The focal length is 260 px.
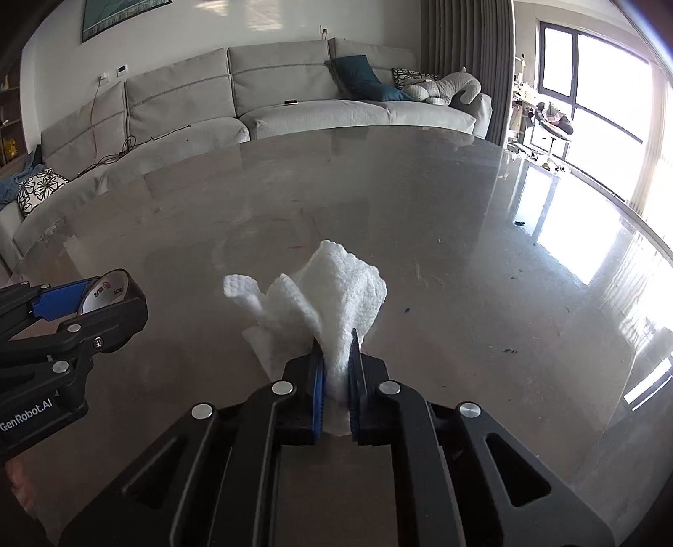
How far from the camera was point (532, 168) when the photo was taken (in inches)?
16.66

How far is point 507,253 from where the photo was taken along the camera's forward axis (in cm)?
19.5

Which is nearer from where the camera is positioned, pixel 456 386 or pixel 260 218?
pixel 456 386

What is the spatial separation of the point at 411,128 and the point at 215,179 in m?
0.51

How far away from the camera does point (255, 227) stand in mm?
229

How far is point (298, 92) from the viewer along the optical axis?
1350 millimetres

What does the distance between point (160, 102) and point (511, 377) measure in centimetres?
187.4

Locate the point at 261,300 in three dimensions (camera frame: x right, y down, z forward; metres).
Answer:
(-0.038, 0.012, 0.130)

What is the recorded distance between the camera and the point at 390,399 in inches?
2.84

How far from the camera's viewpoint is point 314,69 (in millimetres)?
1333

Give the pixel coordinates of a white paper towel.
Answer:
(332,295)

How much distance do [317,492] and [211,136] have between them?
1.19 metres

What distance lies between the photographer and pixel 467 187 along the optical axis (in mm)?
299

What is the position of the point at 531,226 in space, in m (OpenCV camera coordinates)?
(0.226, -0.059, 0.232)

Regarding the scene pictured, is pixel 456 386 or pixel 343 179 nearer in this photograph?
pixel 456 386

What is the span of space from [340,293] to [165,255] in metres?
0.18

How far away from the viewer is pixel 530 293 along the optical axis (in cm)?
15.9

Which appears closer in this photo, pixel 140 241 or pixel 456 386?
pixel 456 386
